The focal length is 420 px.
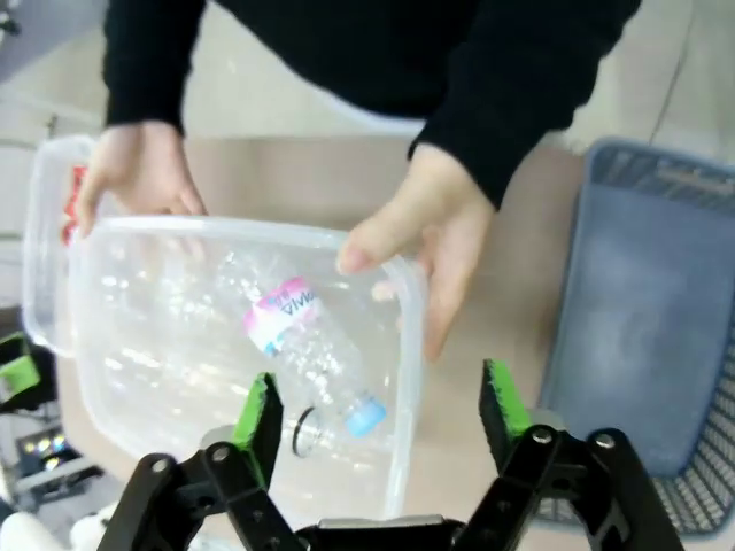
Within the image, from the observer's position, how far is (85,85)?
1740 mm

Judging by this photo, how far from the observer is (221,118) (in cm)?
156.4

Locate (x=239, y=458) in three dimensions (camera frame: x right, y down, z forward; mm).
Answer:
(-34, 44, 95)

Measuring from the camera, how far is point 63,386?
67.3cm

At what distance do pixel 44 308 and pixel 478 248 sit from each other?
719mm

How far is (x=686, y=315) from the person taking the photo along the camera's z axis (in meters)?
0.33

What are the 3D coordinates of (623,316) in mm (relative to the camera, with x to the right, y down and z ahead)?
(244, 32, 355)

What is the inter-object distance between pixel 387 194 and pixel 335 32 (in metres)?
0.17

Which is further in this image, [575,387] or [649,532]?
[575,387]

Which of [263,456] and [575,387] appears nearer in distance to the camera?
[263,456]

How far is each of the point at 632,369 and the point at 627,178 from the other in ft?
0.61

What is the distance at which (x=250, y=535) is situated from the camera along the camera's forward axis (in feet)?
0.23

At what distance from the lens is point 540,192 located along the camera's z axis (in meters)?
0.38

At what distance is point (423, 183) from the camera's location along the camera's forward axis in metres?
0.19

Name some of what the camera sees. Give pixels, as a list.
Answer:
- pink-labelled bottle [293,316]

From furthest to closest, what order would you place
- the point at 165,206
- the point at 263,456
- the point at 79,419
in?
the point at 79,419 > the point at 165,206 > the point at 263,456

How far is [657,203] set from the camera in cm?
33.8

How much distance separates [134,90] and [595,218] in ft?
1.41
